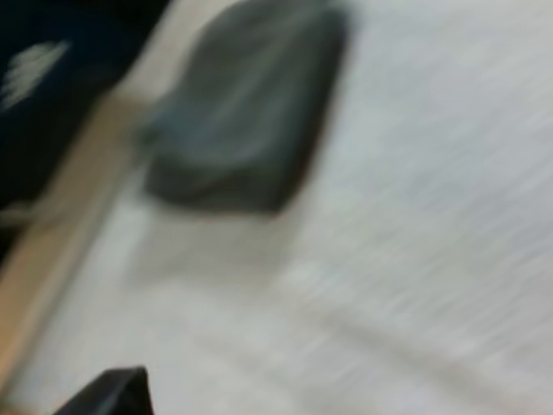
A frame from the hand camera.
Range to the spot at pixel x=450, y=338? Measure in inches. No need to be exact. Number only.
19
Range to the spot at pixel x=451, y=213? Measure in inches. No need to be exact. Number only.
20
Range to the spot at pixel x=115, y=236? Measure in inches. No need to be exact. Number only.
27
